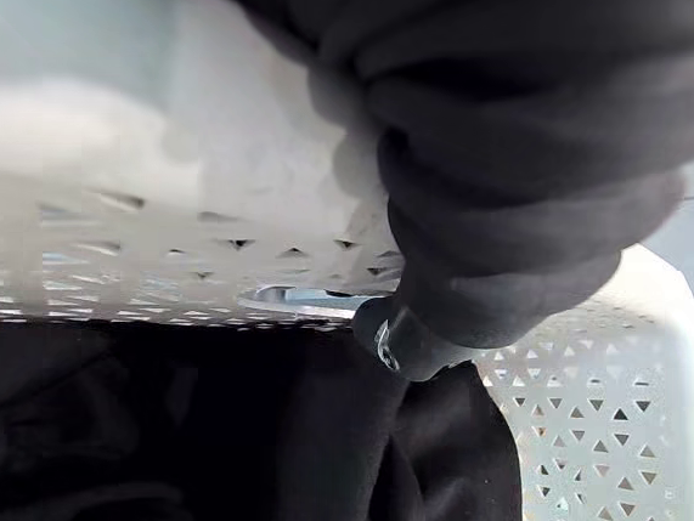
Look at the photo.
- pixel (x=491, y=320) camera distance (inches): 2.9
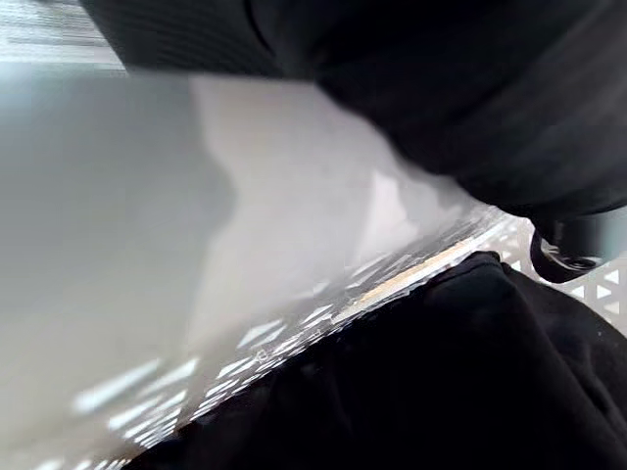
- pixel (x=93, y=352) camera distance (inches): 1.9
